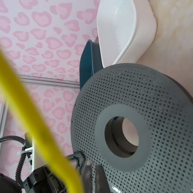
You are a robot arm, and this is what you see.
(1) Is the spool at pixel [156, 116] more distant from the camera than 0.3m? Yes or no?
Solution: no
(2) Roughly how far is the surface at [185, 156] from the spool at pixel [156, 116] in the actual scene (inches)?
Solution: 2.0in
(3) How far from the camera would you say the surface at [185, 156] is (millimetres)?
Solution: 182mm
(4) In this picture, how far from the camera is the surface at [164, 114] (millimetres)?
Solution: 195mm
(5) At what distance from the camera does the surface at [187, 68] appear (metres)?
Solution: 0.244m
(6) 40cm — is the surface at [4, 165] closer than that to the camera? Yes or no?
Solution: no
